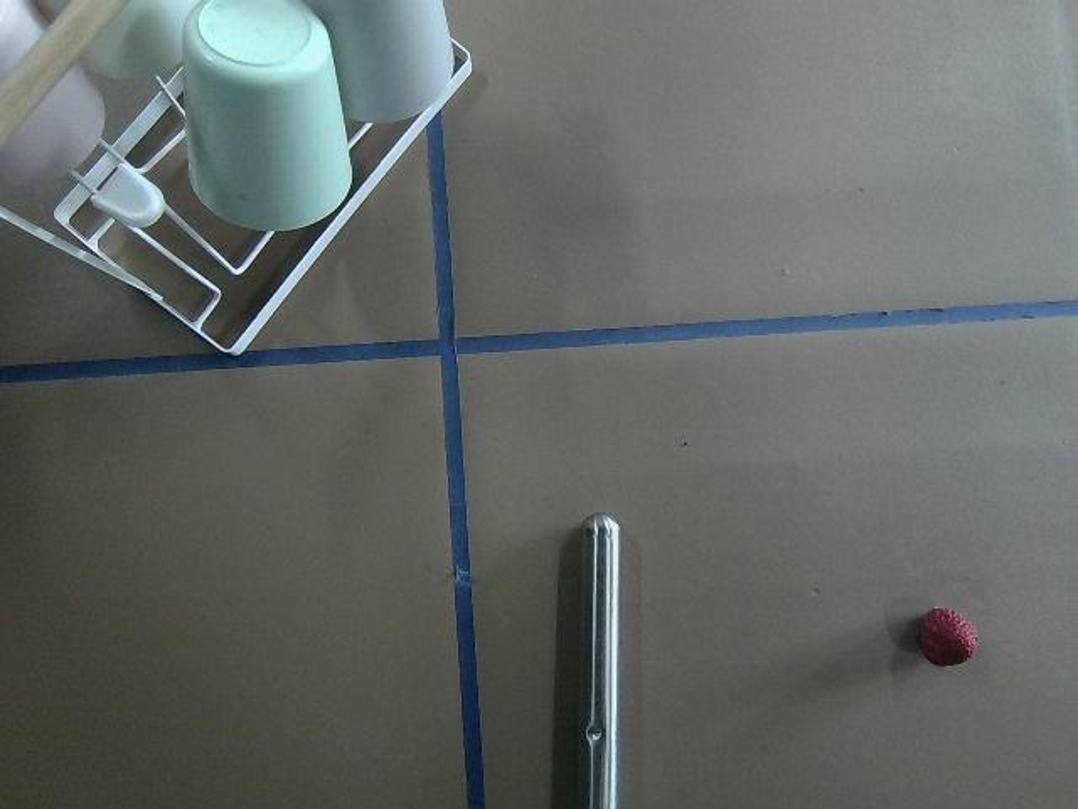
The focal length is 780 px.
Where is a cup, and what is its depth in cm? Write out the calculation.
Pixel: (266, 142)
Endpoints: (185, 118), (340, 109)
Apparent size = sqrt((340 - 185)^2 + (118 - 109)^2) = 155 px
Real size: about 6.5 cm
Distance = focal length * real size / apparent size = 780 * 6.5 / 155 = 32.7 cm
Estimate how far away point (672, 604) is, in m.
0.45
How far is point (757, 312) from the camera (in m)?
0.47
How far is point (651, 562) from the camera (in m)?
0.45
